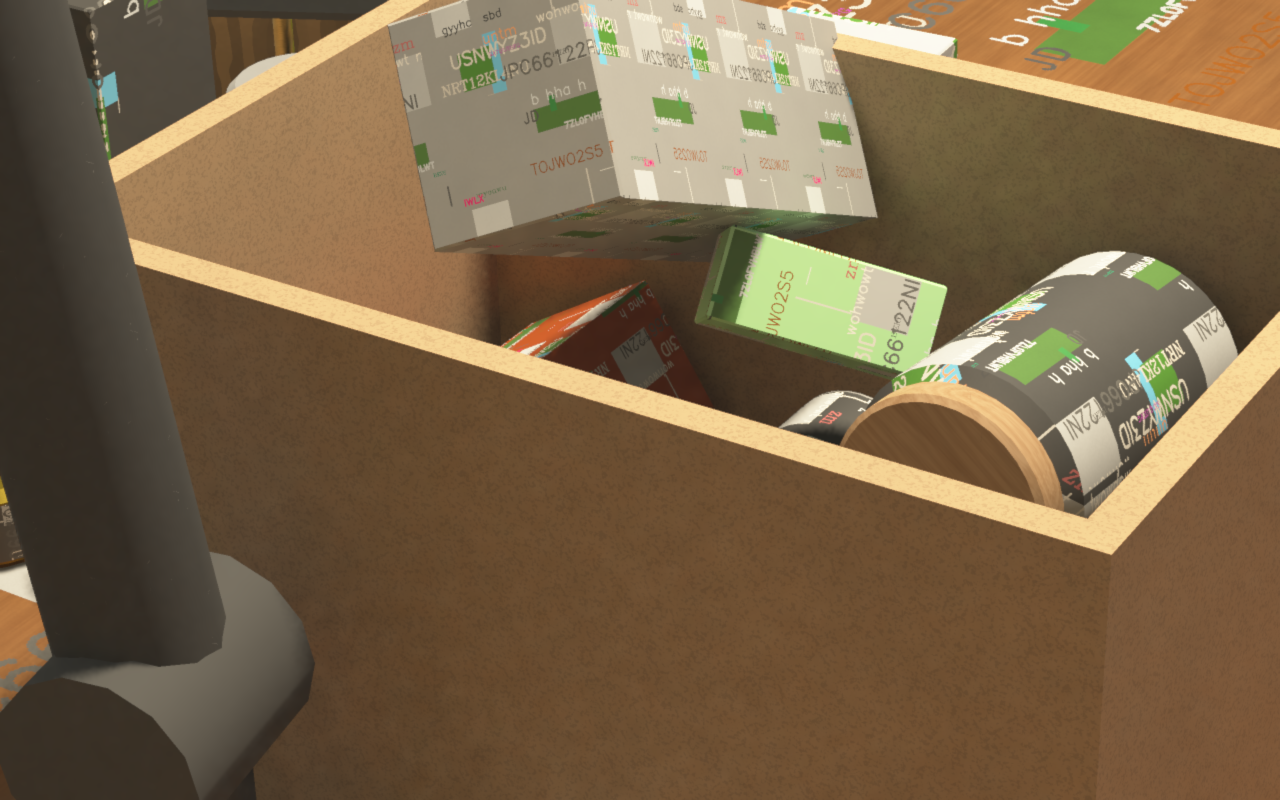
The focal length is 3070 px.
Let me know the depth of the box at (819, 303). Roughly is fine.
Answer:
Roughly 991 millimetres.
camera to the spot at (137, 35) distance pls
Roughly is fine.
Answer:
Roughly 1192 millimetres.
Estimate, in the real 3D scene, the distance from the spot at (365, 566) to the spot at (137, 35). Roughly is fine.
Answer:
Roughly 336 millimetres.
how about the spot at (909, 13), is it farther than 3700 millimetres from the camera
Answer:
No.
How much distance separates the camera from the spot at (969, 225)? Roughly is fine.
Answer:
Roughly 1068 millimetres.
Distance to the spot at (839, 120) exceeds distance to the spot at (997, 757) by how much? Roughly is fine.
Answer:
Roughly 223 millimetres.
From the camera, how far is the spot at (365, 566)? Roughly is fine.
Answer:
Roughly 940 millimetres.
